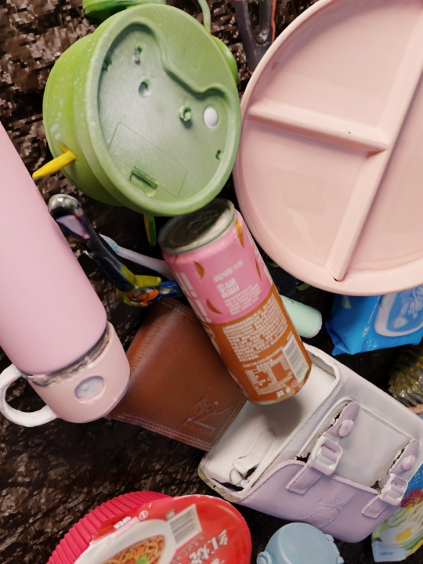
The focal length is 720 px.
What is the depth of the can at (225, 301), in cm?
49.5
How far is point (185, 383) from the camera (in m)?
0.532
